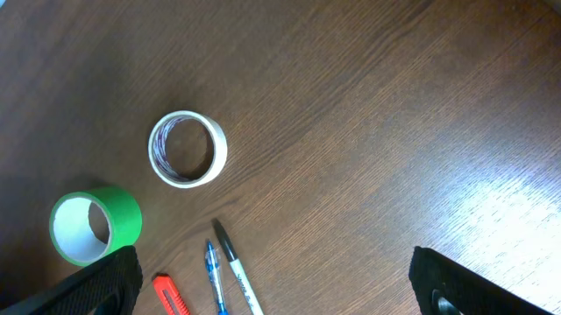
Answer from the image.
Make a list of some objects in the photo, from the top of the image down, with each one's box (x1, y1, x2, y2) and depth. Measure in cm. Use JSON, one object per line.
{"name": "white tape roll", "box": [148, 110, 227, 188], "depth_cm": 34.1}
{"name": "green tape roll", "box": [49, 186, 142, 266], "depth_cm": 35.6}
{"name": "blue pen", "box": [205, 240, 229, 315], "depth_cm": 35.0}
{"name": "red box cutter", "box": [153, 275, 190, 315], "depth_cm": 36.3}

